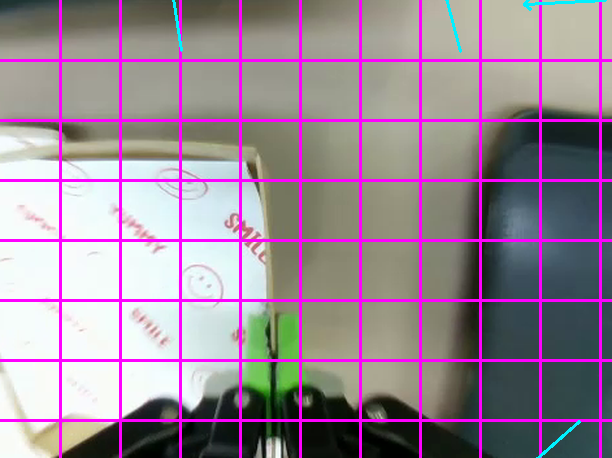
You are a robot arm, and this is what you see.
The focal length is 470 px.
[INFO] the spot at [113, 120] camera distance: 30 cm
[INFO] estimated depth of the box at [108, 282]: 16 cm
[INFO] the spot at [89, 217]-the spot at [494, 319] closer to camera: the spot at [89, 217]
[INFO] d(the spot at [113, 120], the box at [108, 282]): 18 cm
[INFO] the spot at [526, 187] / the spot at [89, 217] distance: 26 cm
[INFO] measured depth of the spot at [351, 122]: 29 cm
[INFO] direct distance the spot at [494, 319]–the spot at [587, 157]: 13 cm
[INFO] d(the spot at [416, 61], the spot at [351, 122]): 6 cm
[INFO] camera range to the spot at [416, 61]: 28 cm
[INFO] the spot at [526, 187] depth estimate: 28 cm
